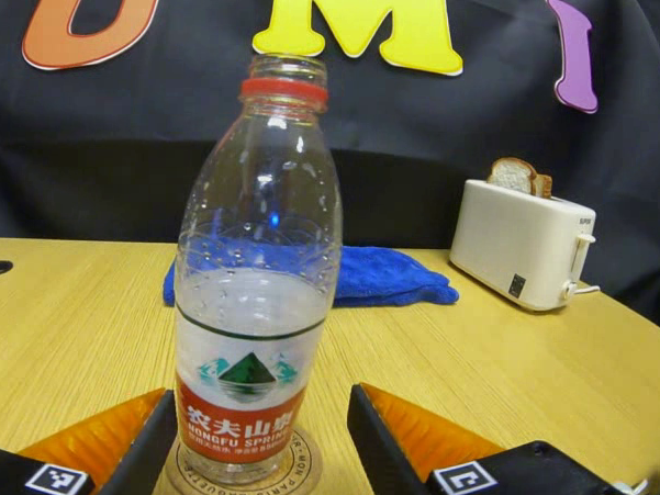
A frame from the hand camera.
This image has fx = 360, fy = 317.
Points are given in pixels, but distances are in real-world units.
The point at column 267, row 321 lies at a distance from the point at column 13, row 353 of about twenty-four centimetres.
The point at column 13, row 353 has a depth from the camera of eighteen centimetres.
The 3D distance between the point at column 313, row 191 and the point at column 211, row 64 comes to forty-four centimetres.
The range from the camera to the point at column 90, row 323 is twenty-five centimetres.
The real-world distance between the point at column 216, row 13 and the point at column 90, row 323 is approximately forty-nine centimetres.
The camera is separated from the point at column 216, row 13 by thirty-nine centimetres.
